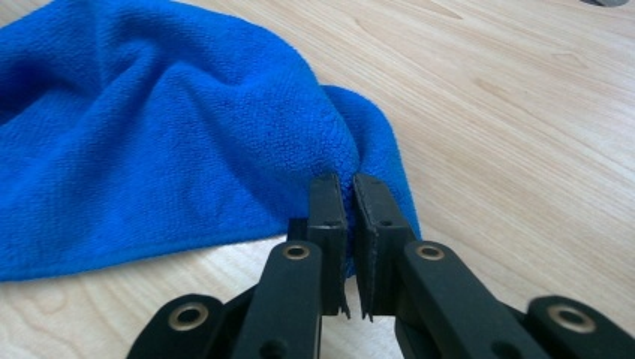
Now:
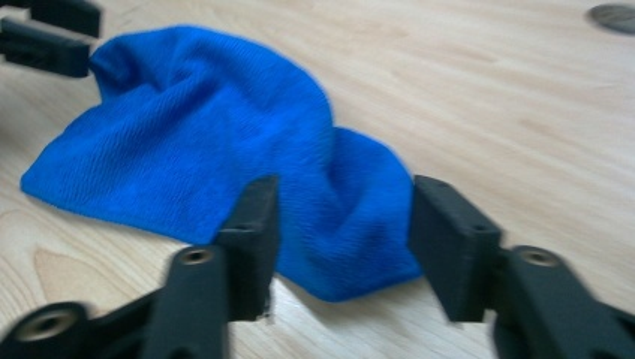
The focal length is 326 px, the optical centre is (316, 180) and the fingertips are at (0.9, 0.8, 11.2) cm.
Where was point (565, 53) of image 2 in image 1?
[531, 16]
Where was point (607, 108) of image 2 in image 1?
[559, 75]
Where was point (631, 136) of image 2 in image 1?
[575, 104]
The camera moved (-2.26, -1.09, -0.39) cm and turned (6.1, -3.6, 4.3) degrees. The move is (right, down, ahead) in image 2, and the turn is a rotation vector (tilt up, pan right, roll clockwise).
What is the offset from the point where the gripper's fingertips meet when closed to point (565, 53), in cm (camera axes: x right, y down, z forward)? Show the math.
Match in image 1: (531, 16)
Lens distortion: small
Corrected for the turn = (531, 16) rotated by (-6.1, 3.6, -4.3) degrees = (538, 36)
Parallax in x = 538 − 565 = -27 px
Pixels from centre = 538 − 316 = 222 px
Depth = (focal length × move right − pixels from centre × move ahead) / parallax = (326 × (-2.26) − 222 × (-0.39)) / (-27) = (-736.76 − (-86.58)) / (-27) = -650.18 / (-27) = 24.1 cm
Right of the camera ≈ 18.6 cm
Down from the camera ≈ -9.5 cm
Offset = (right, down, depth) − fingertips = (18.6, -9.5, 24.1) − (0.9, 0.8, 11.2) = (17.7, -10.3, 12.9) cm
Would closing now pinch that exact spot? no
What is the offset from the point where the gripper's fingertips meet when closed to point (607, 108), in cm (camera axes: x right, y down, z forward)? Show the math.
Match in image 1: (559, 75)
Lens distortion: small
Corrected for the turn = (559, 75) rotated by (-6.1, 3.6, -4.3) degrees = (576, 89)
Parallax in x = 576 − 607 = -31 px
Pixels from centre = 576 − 316 = 260 px
Depth = (focal length × move right − pixels from centre × move ahead) / parallax = (326 × (-2.26) − 260 × (-0.39)) / (-31) = (-736.76 − (-101.4)) / (-31) = -635.36 / (-31) = 20.5 cm
Right of the camera ≈ 18.5 cm
Down from the camera ≈ -4.6 cm
Offset = (right, down, depth) − fingertips = (18.5, -4.6, 20.5) − (0.9, 0.8, 11.2) = (17.6, -5.4, 9.3) cm
Would closing now pinch that exact spot? no
